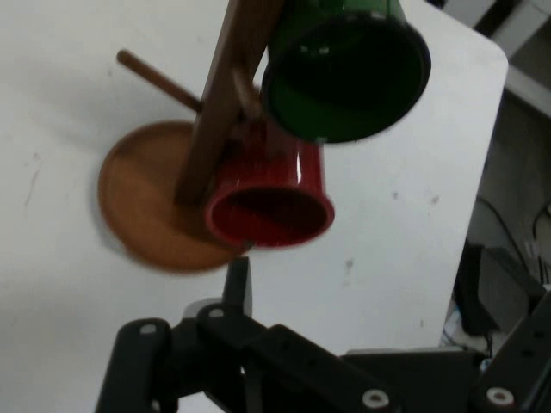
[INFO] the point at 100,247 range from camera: 0.421 m
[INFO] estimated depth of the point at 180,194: 0.440 m
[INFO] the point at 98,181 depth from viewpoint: 0.443 m
